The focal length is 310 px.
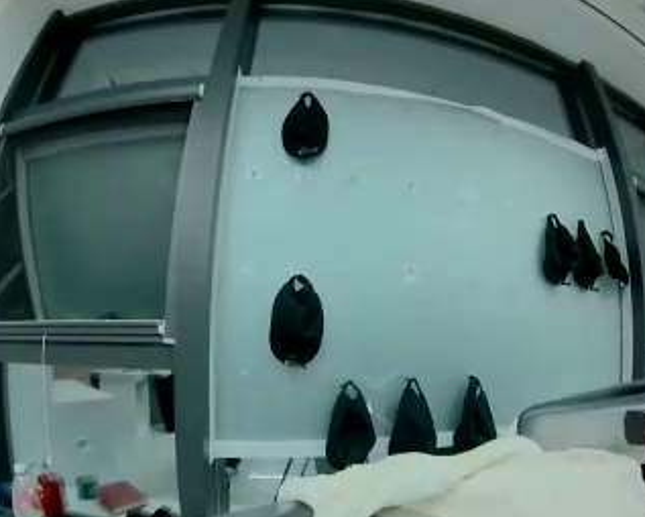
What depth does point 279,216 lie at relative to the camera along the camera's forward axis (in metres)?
0.942

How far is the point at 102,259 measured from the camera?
0.974 metres

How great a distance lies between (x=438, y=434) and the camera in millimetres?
794

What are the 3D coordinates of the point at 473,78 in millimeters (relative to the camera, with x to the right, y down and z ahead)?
(673, -863, 1325)

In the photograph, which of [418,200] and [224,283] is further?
[418,200]

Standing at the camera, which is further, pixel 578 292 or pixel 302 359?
pixel 578 292

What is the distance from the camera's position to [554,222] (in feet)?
3.360

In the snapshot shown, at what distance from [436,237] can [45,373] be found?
1444 mm

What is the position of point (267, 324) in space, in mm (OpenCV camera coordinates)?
(-156, 182, 843)

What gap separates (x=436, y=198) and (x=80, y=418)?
1.450 m

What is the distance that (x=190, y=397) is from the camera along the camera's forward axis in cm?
66.7

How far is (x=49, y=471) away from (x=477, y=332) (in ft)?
5.220

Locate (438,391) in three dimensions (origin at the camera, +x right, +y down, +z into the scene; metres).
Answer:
(0.358, 0.391, 0.834)

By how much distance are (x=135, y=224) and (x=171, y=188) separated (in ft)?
0.582

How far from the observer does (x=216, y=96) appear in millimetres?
926

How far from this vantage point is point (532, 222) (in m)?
1.042

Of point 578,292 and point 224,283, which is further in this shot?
point 578,292

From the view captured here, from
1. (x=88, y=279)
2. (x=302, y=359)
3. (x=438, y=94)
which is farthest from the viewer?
(x=438, y=94)

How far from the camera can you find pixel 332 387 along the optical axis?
809 millimetres

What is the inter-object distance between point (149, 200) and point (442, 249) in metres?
0.979

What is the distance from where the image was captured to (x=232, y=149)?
0.990 m

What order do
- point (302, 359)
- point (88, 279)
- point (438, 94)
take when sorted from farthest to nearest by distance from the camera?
1. point (438, 94)
2. point (88, 279)
3. point (302, 359)

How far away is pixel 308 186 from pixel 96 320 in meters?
0.732
